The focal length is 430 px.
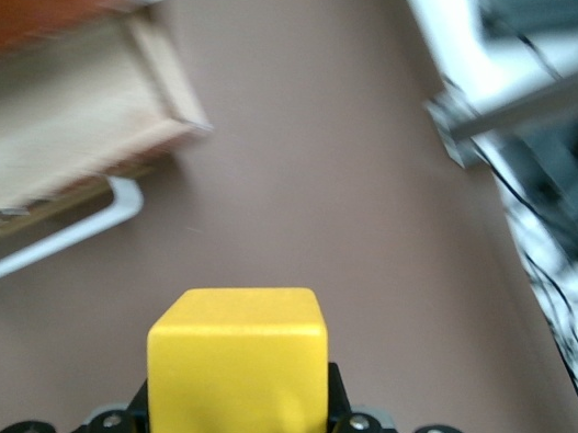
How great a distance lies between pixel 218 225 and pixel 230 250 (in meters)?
0.036

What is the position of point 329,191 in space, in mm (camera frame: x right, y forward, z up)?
(54, 575, 34)

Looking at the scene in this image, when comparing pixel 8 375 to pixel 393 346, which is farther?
pixel 393 346

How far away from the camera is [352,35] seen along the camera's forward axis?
22.29 inches

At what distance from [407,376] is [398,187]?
0.264 m

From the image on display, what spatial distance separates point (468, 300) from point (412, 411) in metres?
0.176

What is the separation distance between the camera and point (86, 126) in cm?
35.8

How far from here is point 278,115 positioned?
0.545m

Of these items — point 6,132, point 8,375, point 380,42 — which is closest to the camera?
point 6,132

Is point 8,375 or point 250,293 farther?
point 8,375

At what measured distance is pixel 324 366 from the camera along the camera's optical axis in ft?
0.410

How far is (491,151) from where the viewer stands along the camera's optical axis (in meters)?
0.526

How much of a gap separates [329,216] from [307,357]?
1.493ft

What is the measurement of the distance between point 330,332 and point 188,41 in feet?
1.357

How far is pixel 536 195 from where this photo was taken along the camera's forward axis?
0.541 meters

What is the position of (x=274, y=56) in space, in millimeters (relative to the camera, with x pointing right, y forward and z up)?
(-18, 542, 202)

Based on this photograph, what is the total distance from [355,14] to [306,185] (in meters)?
0.235

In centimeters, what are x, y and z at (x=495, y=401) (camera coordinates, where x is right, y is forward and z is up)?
(30.4, 62.0, -27.4)

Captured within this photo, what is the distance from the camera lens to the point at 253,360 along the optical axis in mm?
123

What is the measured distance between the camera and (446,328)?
23.87 inches

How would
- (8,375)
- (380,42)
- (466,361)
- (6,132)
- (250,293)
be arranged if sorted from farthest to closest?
(466,361) → (380,42) → (8,375) → (6,132) → (250,293)

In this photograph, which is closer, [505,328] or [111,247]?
[111,247]

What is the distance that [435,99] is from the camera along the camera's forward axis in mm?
583
